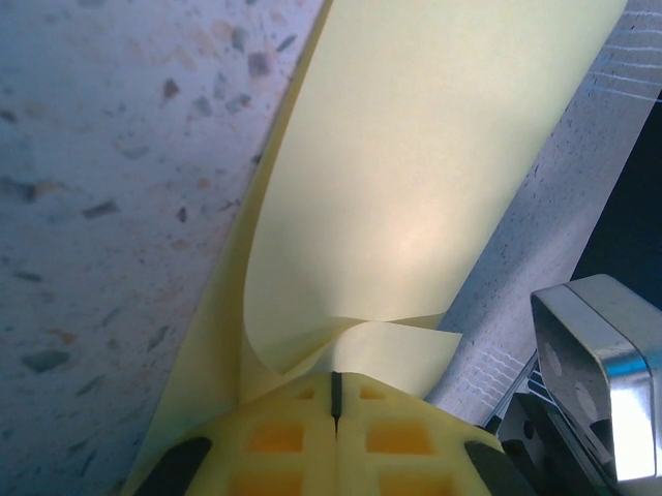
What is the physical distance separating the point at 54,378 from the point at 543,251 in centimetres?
28.2

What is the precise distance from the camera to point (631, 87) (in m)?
0.27

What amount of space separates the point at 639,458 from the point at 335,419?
0.272 ft

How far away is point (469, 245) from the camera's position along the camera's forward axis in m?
0.13

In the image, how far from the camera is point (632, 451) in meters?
0.10

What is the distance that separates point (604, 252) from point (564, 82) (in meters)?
0.51

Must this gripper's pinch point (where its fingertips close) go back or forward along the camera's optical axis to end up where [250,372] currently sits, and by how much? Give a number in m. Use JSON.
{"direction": "back", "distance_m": 0.021}

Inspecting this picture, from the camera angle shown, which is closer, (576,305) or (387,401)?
(387,401)

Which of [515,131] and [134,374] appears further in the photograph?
[515,131]

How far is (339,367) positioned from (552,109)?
12.0 cm

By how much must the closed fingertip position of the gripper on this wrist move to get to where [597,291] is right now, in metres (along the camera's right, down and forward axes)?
(0.075, -0.022, 0.020)

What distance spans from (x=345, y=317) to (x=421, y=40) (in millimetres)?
57

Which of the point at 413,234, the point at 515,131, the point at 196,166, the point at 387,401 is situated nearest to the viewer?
the point at 196,166

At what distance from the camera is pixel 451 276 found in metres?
0.13

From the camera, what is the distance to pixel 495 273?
0.18m

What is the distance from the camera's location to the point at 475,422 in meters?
0.35

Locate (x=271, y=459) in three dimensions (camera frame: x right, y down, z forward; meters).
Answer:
(-0.009, 0.031, 0.058)

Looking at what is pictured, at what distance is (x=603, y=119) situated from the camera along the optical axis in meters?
0.24

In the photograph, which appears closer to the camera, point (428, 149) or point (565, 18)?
point (428, 149)

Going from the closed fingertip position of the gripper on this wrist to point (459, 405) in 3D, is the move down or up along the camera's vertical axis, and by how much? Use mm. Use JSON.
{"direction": "down", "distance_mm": 69}

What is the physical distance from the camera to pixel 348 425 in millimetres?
66

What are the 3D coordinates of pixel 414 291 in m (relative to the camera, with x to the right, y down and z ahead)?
(0.024, 0.013, 0.114)

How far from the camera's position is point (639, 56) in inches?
9.64

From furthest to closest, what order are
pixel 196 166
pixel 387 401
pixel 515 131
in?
pixel 515 131 → pixel 387 401 → pixel 196 166

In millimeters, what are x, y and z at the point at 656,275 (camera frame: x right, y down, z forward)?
(430, 37, 527)

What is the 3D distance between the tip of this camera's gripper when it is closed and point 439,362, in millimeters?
79

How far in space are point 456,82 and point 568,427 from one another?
0.14m
